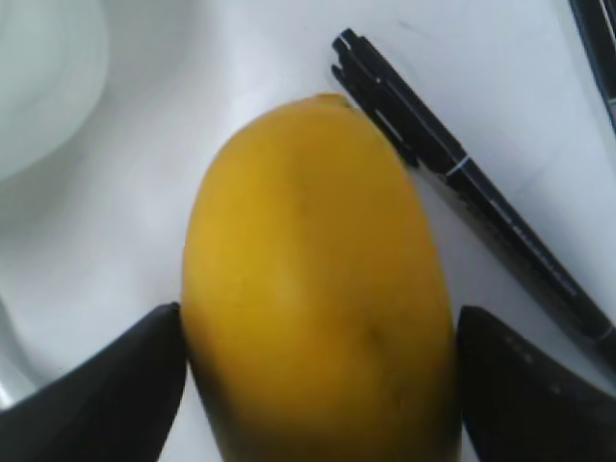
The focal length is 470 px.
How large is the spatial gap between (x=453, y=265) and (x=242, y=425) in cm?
8.1

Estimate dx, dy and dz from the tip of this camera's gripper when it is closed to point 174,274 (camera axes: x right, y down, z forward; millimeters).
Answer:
(-45, -16, 29)

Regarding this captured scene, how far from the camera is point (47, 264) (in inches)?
5.96

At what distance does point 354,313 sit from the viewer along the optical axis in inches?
3.30

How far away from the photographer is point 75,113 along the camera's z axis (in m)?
0.145

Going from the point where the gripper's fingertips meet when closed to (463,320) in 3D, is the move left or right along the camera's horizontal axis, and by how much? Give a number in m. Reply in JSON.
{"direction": "right", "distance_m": 0.034}

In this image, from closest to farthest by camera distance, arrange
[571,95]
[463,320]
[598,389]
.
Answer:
[598,389] < [463,320] < [571,95]

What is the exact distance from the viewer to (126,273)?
15.0cm

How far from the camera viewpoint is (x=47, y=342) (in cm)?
15.4

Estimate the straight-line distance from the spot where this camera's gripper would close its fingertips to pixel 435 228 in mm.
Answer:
52

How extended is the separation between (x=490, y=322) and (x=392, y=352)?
0.107ft

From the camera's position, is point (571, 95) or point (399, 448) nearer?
point (399, 448)

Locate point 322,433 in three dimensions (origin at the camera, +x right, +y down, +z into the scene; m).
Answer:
(0.003, 0.039, 0.084)

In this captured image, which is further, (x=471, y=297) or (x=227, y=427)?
(x=471, y=297)

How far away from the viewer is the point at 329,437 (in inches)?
3.30

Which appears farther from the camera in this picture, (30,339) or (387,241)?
(30,339)

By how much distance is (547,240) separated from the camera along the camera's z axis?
139 millimetres

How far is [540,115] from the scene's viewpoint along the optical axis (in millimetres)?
136

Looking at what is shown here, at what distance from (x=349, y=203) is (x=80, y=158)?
0.099m

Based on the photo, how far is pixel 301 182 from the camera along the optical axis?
89mm

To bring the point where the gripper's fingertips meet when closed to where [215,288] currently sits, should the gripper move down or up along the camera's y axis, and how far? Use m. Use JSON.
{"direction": "up", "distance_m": 0.021}

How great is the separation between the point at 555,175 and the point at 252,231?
0.097m

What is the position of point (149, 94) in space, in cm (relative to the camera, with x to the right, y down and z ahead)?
(-4.8, -3.6, 14.4)

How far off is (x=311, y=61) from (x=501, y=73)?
55 millimetres

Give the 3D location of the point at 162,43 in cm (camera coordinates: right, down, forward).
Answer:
(-4.3, -5.1, 14.2)

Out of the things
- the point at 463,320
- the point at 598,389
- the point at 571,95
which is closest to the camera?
the point at 598,389
